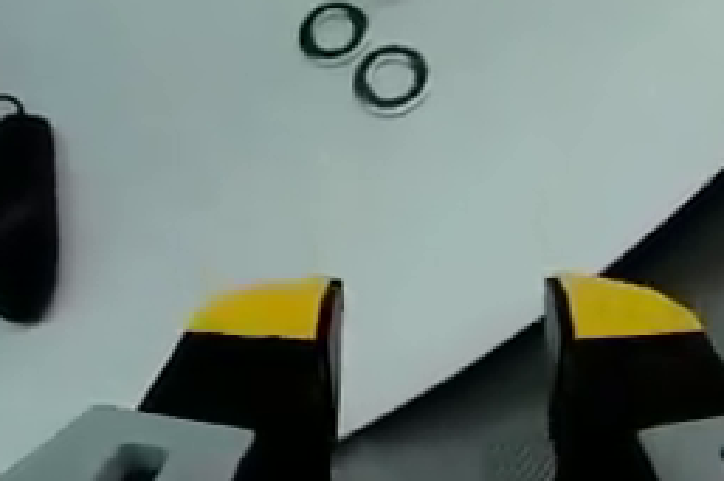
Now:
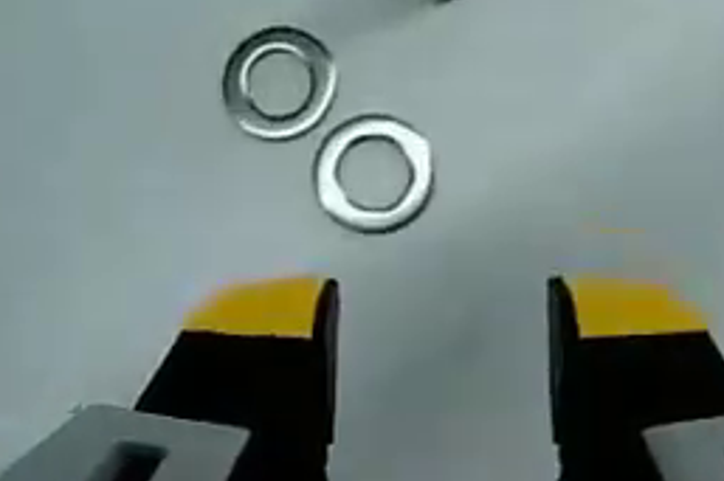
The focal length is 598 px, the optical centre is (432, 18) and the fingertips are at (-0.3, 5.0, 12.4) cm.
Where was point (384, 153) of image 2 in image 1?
[401, 68]
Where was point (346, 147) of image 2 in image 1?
[376, 66]
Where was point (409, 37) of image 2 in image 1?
[417, 5]
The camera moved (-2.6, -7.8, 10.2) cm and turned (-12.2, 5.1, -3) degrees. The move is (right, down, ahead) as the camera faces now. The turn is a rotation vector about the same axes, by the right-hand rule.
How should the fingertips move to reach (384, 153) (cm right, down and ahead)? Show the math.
Same point in image 1: (401, 68)
Lens distortion: small
With the camera's turn undone = (401, 68) rotated by (12.2, -5.1, 3) degrees = (348, -63)
Parallax in y = -63 - 153 = -216 px
Pixels from centre = -63 - 18 = -81 px
Depth = (focal length * move down - pixels from centre * move ahead) / parallax = (598 * (-7.8) - (-81) * 10.2) / (-216) = (-4664.4 - (-826.2)) / (-216) = -3838.2 / (-216) = 17.8 cm
Right of the camera = (x - centre x) * depth / focal length = (384 - 432) * 17.8 / 598 = -1.4 cm
Down from the camera = (y - centre y) * depth / focal length = (153 - 18) * 17.8 / 598 = 4.0 cm
Offset = (right, down, depth) - fingertips = (-1.4, 4.0, 17.8) - (-0.3, 5.0, 12.4) = (-1.1, -1.0, 5.4) cm
Would the fingertips close on that exact spot? no
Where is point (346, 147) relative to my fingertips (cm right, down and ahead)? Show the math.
Same point in image 1: (376, 66)
Lens distortion: small
With the camera's turn undone = (376, 66) rotated by (12.2, -5.1, 3) degrees = (322, -67)
Parallax in y = -67 - 147 = -214 px
Pixels from centre = -67 - 18 = -85 px
Depth = (focal length * move down - pixels from centre * move ahead) / parallax = (598 * (-7.8) - (-85) * 10.2) / (-214) = (-4664.4 - (-867)) / (-214) = -3797.4 / (-214) = 17.7 cm
Right of the camera = (x - centre x) * depth / focal length = (346 - 432) * 17.7 / 598 = -2.5 cm
Down from the camera = (y - centre y) * depth / focal length = (147 - 18) * 17.7 / 598 = 3.8 cm
Offset = (right, down, depth) - fingertips = (-2.5, 3.8, 17.7) - (-0.3, 5.0, 12.4) = (-2.2, -1.2, 5.3) cm
Would the fingertips close on that exact spot? no
